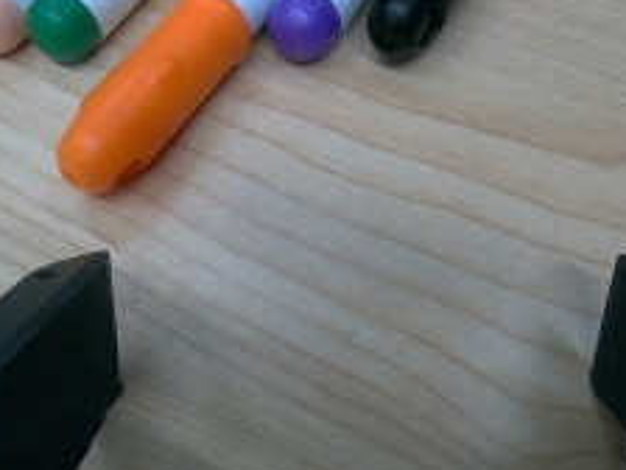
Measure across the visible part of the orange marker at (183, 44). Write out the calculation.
Actual span ≈ 1.5 cm
Edge pixels: (162, 23), (220, 80)
Span in pixels = √((220 - 162)² + (80 - 23)²) = 81 px
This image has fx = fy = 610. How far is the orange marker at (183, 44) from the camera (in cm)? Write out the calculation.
Distance from the camera = focal length × actual span / span in pixels = 610 × 1.5 / 81 = 11.3 cm
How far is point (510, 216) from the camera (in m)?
0.12
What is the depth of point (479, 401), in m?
0.10
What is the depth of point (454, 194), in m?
0.12
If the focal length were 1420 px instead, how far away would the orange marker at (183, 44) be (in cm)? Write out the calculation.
Distance from the camera = focal length × actual span / span in pixels = 1420 × 1.5 / 81 = 26.3 cm
